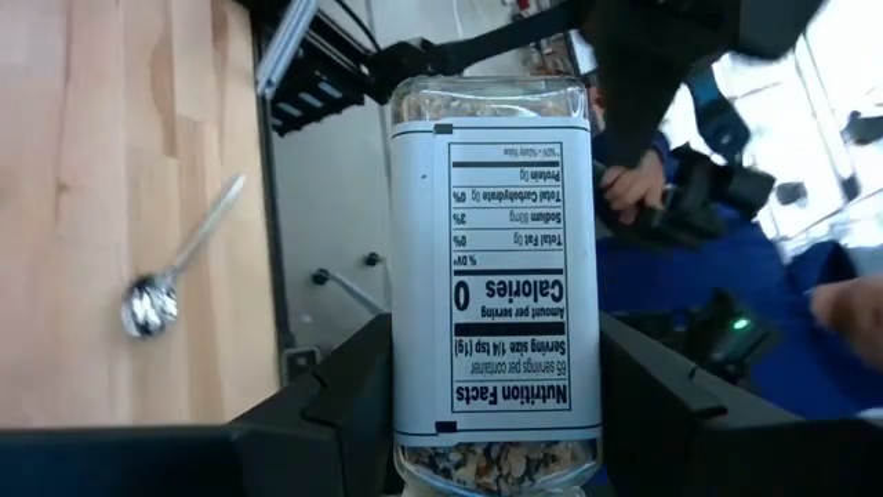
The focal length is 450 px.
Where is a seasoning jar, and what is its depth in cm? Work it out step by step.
Pixel: (494, 285)
Edges: (393, 287), (594, 284)
Apparent size = sqrt((594 - 393)^2 + (287 - 284)^2) = 201 px
Real size: about 3.9 cm
Distance from the camera = focal length * real size / apparent size = 450 * 3.9 / 201 = 8.7 cm
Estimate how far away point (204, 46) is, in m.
0.46
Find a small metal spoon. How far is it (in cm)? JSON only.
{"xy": [148, 309], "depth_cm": 32.5}
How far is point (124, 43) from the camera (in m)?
0.38
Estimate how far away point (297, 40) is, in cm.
52.5
